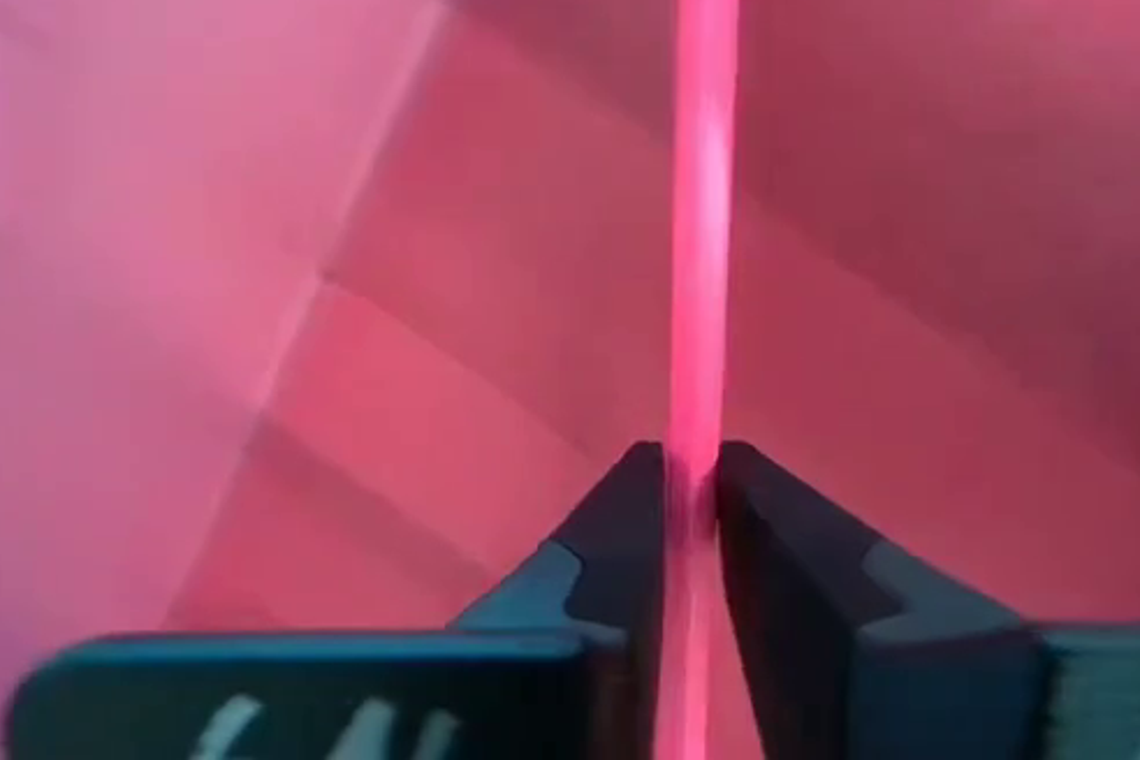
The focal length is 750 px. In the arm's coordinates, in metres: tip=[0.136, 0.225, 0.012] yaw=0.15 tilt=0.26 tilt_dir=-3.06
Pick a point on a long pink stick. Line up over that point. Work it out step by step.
Long pink stick: pixel (687, 469)
Going straight down, the gripper lands at: (721, 412)
Error right in the picture ≈ -0.001 m
Error up in the picture ≈ 0.003 m
Picture right, in the arm's axes = (cos(yaw), sin(yaw)) = (cos(0.15), sin(0.15)) = (0.989, 0.149)
Picture up, in the arm's axes = (-sin(yaw), cos(yaw)) = (-0.149, 0.989)
Move = error right · picture right + error up · picture up = -0.001 · (0.989, 0.149) + 0.003 · (-0.149, 0.989) = (-0.001, 0.003) m
New position = tip + move = (0.136, 0.225) + (-0.001, 0.003) = (0.135, 0.228) m
Distance to move = √((-0.001)² + 0.003²) = 0.003 m
Lined up before moving (within 0.02 m)? 0.003 < 0.02, so yes
